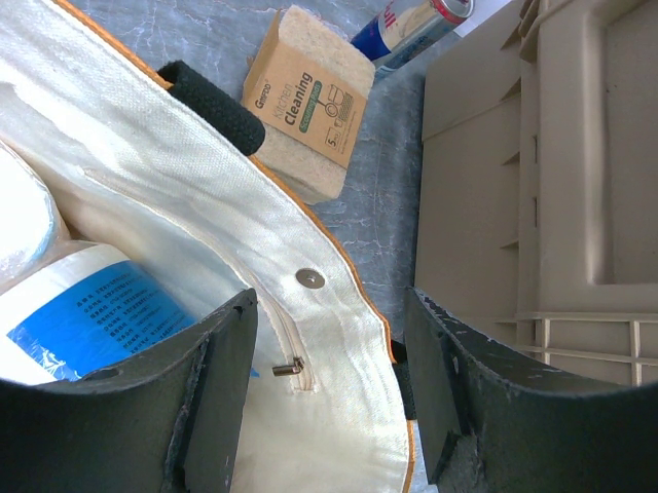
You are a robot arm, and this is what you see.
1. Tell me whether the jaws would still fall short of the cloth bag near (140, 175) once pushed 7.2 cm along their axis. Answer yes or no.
no
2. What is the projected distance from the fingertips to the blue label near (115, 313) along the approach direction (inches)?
0.5 in
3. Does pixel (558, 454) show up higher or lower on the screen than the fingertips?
lower
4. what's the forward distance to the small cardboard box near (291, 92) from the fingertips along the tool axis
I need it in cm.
22.9 cm
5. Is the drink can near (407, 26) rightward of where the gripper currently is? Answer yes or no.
yes
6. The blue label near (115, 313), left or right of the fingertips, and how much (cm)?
left by 9.8 cm
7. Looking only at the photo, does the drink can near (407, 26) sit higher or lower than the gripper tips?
higher
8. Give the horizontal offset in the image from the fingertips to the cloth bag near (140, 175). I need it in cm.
left by 6.8 cm
